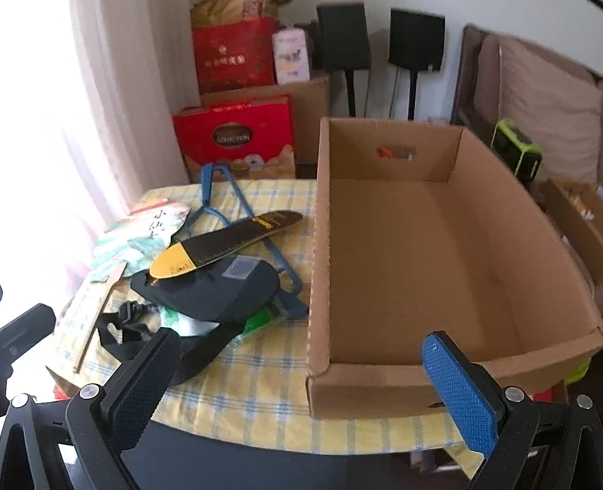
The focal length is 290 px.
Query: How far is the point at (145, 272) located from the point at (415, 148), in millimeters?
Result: around 447 mm
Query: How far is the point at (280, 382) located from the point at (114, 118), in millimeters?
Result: around 530 mm
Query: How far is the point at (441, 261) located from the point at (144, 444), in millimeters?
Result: around 400 mm
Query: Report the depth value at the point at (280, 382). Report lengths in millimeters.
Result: around 253 mm
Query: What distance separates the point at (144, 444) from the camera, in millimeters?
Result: around 207 mm
